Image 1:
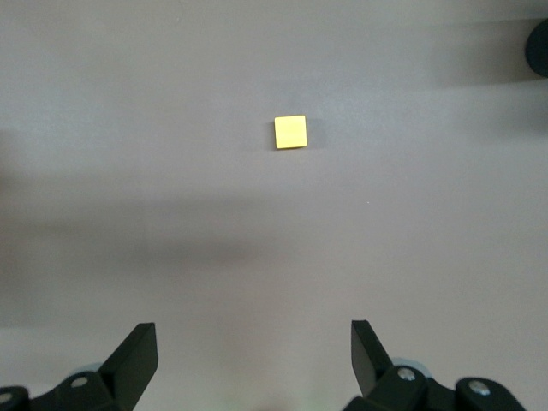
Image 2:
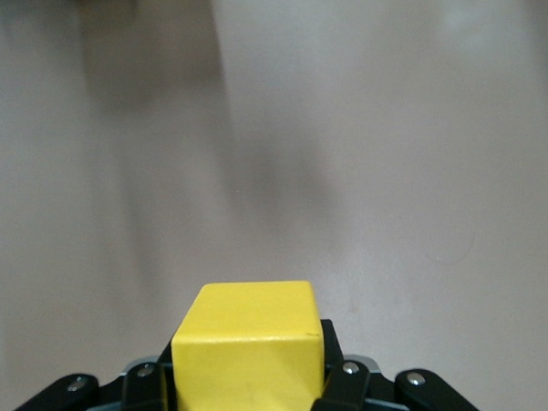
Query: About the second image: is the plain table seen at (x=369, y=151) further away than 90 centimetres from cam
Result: no
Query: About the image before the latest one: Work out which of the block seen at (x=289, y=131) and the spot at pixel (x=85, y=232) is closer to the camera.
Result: the block seen at (x=289, y=131)
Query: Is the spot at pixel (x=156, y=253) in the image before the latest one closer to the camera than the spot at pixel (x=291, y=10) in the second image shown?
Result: no
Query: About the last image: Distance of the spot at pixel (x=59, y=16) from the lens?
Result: 43.8 centimetres
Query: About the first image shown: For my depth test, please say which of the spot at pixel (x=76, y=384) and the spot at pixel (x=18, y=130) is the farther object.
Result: the spot at pixel (x=18, y=130)
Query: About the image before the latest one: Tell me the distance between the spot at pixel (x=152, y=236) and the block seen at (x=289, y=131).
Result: 32.1 centimetres
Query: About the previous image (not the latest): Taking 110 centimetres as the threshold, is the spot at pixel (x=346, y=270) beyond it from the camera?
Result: no
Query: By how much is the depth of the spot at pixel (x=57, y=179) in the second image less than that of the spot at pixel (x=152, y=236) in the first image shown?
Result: 19.2 centimetres
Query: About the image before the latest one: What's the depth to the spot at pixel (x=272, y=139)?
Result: 58.7 centimetres
